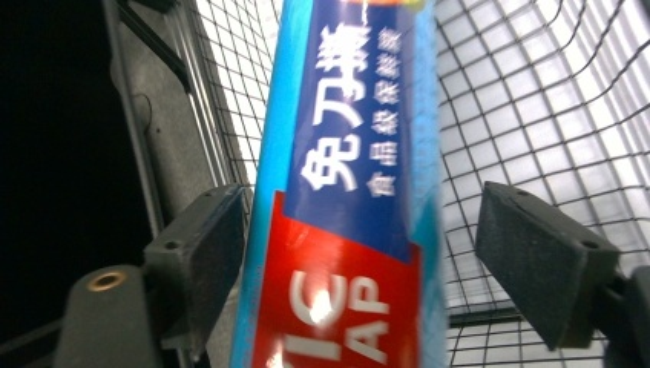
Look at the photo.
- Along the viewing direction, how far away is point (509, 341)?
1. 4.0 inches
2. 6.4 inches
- 2
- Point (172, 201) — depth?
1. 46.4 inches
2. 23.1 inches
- 1
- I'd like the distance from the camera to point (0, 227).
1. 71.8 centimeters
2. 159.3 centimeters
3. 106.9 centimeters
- 1
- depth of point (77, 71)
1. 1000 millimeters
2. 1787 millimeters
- 1
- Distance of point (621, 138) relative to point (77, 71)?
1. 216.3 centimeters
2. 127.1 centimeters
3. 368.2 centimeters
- 2
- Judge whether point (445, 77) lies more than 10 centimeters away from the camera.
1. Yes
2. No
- 1
